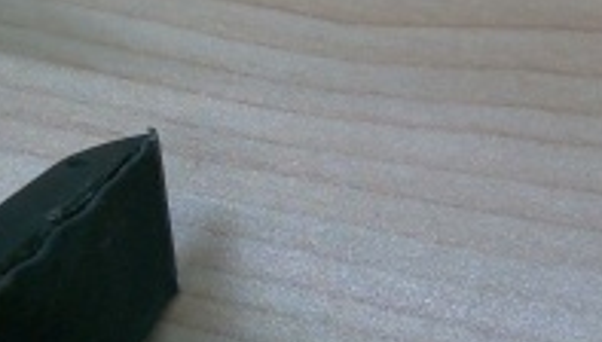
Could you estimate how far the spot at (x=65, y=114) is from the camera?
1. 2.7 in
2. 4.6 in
2
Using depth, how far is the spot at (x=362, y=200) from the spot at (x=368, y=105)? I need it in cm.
1.6 cm
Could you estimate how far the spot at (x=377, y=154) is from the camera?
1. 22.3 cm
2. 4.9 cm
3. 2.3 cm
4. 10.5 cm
4
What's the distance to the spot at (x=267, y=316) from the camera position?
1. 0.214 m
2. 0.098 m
2
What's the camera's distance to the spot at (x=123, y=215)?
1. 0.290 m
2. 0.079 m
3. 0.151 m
2
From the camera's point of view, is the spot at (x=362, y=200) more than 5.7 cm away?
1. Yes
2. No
1
